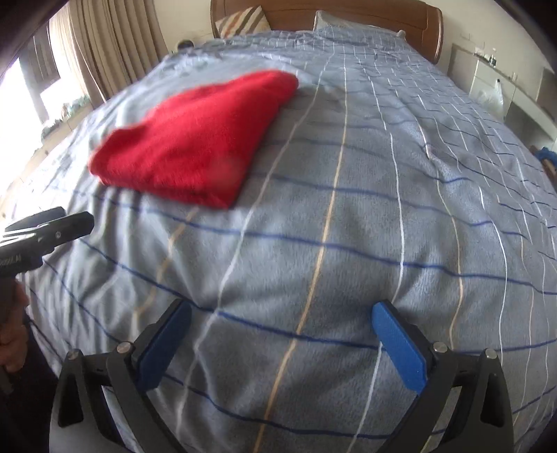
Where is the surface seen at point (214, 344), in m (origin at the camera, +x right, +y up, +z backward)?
(-0.034, -0.054, -0.097)

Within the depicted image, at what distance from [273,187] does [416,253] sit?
4.13 inches

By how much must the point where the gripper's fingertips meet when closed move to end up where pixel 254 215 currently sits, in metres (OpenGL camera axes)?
(-0.018, 0.052, -0.008)

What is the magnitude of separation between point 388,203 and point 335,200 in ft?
0.127

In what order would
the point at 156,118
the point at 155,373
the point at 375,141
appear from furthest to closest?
the point at 156,118 > the point at 375,141 > the point at 155,373

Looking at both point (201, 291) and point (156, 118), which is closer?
point (201, 291)

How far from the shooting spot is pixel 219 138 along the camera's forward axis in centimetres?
15.1

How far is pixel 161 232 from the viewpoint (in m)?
0.138

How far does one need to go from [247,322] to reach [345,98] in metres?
0.311

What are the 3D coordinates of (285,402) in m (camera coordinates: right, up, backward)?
(0.002, -0.077, -0.080)

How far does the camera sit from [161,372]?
66mm

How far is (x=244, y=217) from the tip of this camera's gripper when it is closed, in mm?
57

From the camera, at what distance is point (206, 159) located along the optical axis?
0.145m

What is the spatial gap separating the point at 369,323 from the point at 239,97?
0.219 m

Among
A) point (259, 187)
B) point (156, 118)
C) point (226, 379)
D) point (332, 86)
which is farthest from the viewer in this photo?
point (332, 86)

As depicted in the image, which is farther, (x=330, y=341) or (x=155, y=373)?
(x=330, y=341)

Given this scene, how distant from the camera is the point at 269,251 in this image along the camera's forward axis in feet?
0.402

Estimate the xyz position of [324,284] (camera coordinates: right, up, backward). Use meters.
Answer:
(0.023, -0.024, -0.110)

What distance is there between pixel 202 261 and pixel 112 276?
0.257ft

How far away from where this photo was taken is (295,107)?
228 millimetres

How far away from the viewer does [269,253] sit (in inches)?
4.78

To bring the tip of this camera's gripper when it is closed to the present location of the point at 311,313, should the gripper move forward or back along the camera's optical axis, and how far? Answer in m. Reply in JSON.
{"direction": "back", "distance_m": 0.027}

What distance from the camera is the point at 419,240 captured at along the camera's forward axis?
0.118 m

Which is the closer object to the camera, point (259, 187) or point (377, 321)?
point (377, 321)

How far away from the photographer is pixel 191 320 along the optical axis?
106 mm

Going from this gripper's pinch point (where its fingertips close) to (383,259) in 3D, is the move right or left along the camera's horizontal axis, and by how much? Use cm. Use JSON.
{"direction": "right", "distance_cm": 5.9}

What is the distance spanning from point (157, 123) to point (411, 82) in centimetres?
57.4
